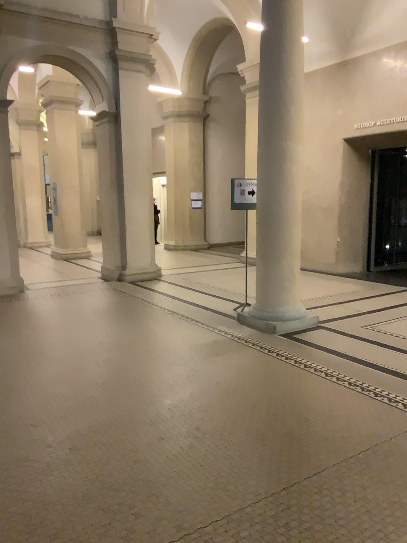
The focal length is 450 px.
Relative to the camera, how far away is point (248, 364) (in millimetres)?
4160

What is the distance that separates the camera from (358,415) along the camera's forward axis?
3162 millimetres

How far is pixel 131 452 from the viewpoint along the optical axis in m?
2.73

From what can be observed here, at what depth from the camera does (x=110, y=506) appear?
89.1 inches

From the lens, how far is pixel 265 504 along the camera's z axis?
2270 mm

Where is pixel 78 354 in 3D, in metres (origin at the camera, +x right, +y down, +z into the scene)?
(-1.21, 0.87, 4.40)

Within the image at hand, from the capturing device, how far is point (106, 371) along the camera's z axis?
4.00 metres

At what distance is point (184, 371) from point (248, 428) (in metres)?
1.13

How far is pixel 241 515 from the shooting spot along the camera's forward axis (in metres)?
2.19

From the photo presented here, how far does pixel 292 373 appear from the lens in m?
3.94

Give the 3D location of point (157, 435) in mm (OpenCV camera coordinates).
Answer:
(-297, 1100, 2928)

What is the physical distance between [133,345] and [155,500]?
243 cm

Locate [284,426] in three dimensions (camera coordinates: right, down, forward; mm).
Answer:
(546, 1078, 3021)

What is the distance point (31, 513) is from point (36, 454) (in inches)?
20.9

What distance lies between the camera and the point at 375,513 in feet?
7.24

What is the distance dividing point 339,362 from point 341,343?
1.80 feet
